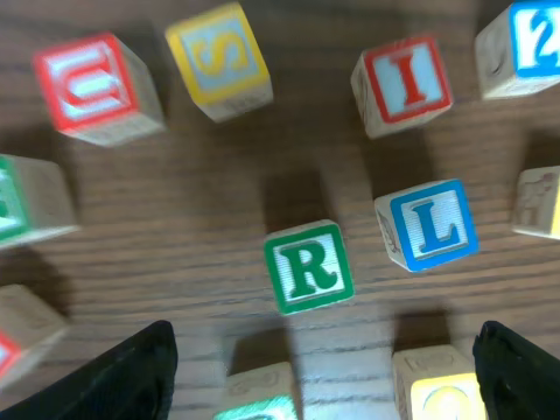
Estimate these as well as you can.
Question: For a robot that picked up the small wooden cube at (92,74), which way would it carry it to reach the yellow cube at (211,41), left or right in the frame?
Answer: right

Question: As seen in this image, should the gripper go up or down to move toward the yellow cube at (211,41)?
Answer: up

